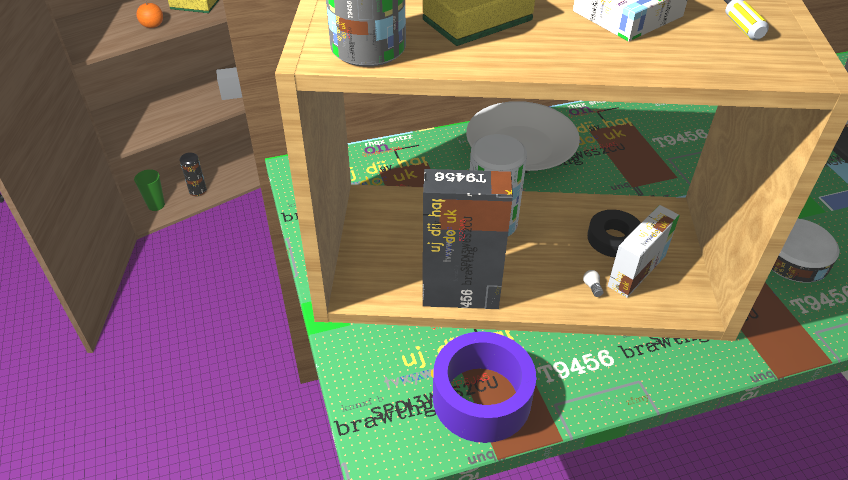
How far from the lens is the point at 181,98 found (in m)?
2.110

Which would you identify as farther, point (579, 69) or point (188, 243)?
point (188, 243)

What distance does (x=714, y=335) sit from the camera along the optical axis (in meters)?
0.837

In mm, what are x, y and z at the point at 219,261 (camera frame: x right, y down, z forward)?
(-573, 60, 2064)

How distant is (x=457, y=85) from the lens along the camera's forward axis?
0.617 metres

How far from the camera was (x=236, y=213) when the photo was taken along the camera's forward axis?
2.201m

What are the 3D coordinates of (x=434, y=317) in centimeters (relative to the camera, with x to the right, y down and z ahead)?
(1.2, 8.9, 84.2)

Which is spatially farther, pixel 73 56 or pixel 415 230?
pixel 73 56

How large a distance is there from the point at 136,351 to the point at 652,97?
1.585 meters

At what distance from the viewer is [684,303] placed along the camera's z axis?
33.81 inches

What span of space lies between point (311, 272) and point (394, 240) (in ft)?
0.528

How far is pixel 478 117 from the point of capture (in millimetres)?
1102

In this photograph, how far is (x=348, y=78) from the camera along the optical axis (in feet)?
2.026

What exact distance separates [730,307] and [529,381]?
0.253m

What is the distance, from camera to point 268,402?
174.7 cm

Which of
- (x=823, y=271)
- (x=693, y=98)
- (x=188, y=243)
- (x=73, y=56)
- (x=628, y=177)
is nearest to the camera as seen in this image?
(x=693, y=98)

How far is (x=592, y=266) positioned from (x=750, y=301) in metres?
0.184
